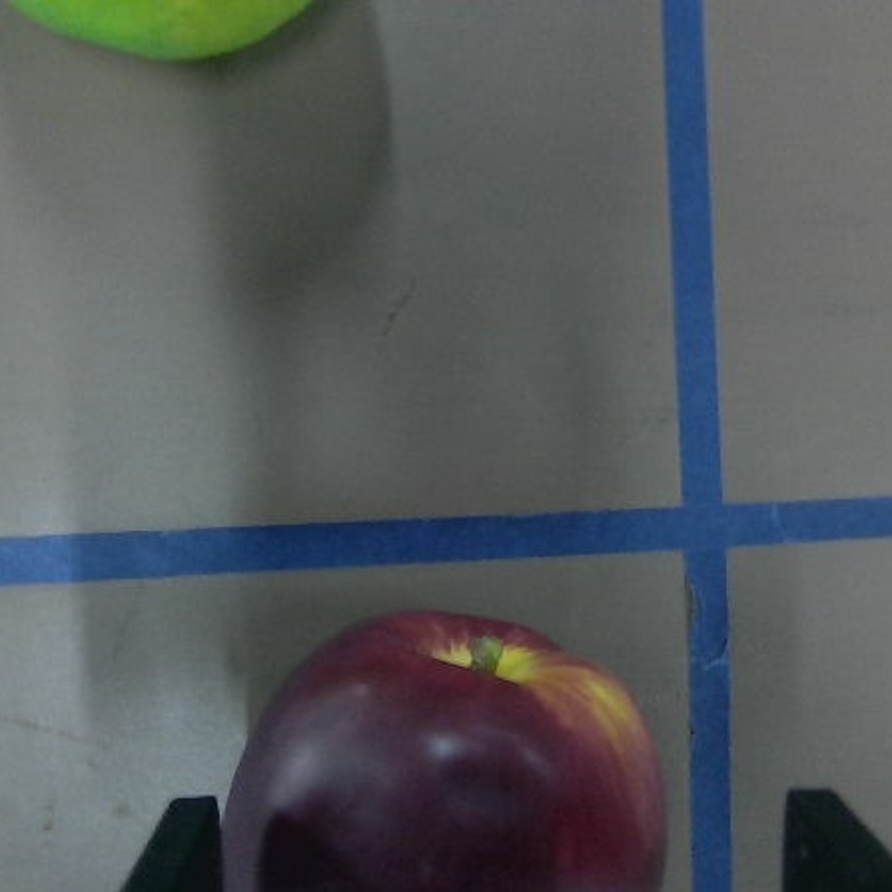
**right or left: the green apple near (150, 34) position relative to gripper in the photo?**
left

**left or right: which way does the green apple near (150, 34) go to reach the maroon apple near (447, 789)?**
right

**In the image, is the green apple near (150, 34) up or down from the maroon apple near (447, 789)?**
up

